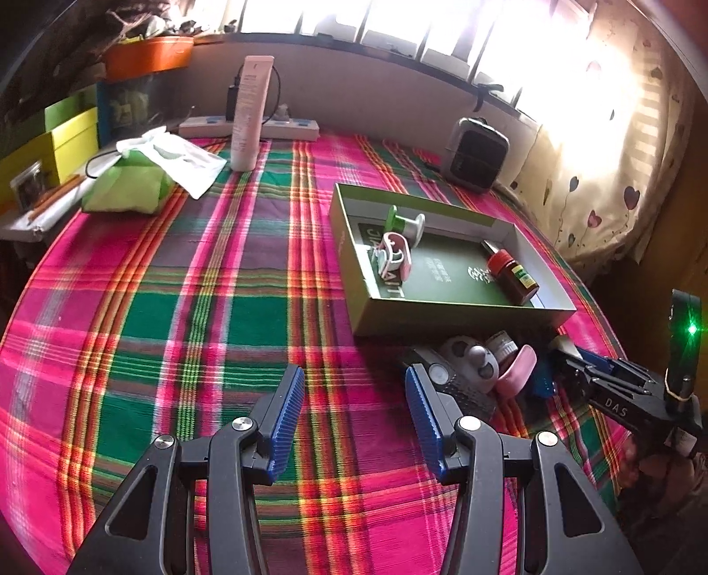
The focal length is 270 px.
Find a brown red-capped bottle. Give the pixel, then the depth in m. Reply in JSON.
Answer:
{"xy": [513, 276], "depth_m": 0.233}

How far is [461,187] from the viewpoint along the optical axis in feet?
1.494

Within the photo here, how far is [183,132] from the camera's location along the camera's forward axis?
13.20 inches

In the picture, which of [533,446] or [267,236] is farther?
[267,236]

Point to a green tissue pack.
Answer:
(128,181)

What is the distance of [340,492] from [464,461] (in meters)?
0.075

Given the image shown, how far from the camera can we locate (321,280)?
7.76 inches

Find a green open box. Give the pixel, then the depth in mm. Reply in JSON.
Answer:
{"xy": [460, 316], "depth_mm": 172}

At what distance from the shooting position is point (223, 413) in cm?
11.9

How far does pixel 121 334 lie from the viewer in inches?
4.91

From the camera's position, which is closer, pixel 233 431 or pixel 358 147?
pixel 233 431

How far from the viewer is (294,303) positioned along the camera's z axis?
0.178 meters

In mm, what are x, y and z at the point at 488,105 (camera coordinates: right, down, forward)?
(331, -481, 480)

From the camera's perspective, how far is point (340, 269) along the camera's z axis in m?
0.206

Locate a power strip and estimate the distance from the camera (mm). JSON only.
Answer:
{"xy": [293, 130], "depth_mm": 395}

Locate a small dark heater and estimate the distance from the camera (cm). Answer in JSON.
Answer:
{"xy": [478, 152], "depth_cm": 40.3}

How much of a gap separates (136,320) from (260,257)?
0.342 feet

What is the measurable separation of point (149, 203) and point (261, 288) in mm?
149

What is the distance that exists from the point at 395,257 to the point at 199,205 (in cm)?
19.2

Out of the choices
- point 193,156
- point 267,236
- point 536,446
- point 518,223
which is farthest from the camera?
point 518,223

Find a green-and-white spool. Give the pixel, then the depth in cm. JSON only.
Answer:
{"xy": [405, 223], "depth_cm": 23.5}

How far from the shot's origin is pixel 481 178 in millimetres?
436

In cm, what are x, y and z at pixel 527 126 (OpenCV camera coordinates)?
(46.5, -46.4, 50.4)
